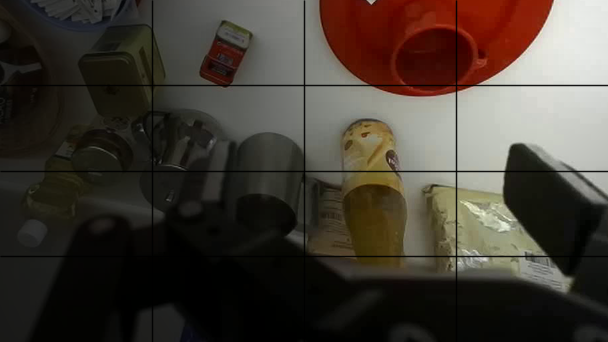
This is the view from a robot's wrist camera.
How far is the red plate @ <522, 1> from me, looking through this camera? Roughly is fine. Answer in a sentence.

The red plate @ <522, 1> is at a depth of 55 centimeters.

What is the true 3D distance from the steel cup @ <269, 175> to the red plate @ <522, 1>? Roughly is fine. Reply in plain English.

Straight-line distance, the steel cup @ <269, 175> to the red plate @ <522, 1>: 37 centimeters.

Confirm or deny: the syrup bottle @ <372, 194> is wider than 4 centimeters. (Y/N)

Y

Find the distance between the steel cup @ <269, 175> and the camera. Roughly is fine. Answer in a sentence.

The distance between the lens and the steel cup @ <269, 175> is 67 centimeters.

